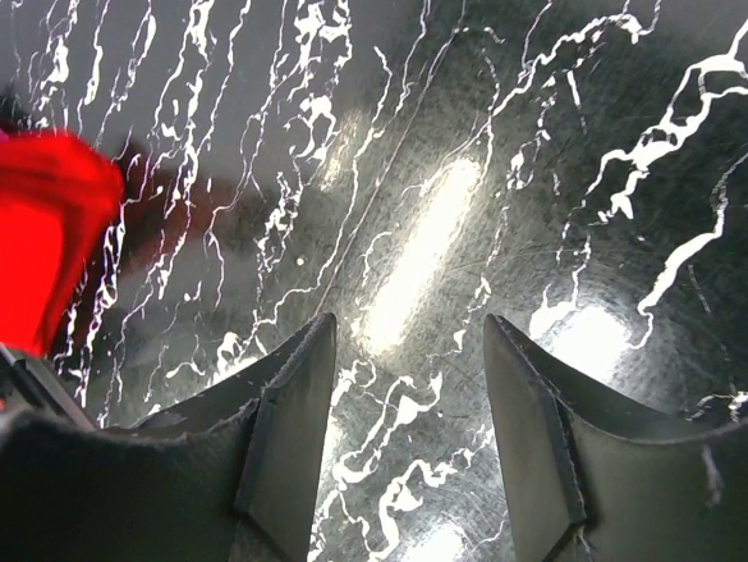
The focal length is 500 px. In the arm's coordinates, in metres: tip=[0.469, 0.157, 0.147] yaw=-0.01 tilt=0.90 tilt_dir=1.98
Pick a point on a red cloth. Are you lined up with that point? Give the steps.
Red cloth: pixel (60, 191)
Spot straight below the gripper: (527, 279)
Offset right in the image ≈ -0.384 m
Offset up in the image ≈ 0.060 m
Image right, in the arm's axes = (cos(yaw), sin(yaw)) = (cos(-0.01), sin(-0.01)) = (1.000, -0.010)
Image up, in the arm's axes = (-sin(yaw), cos(yaw)) = (0.010, 1.000)
Move = offset right * image right + offset up * image up = -0.384 * (1.000, -0.010) + 0.060 * (0.010, 1.000) = (-0.383, 0.064) m
Goal = tip + move = (0.469, 0.157) + (-0.383, 0.064) = (0.086, 0.221) m
Distance to move = sqrt((-0.383)^2 + 0.064^2) = 0.388 m
Lined up (within 0.02 m)? 0.388 >= 0.02, so no
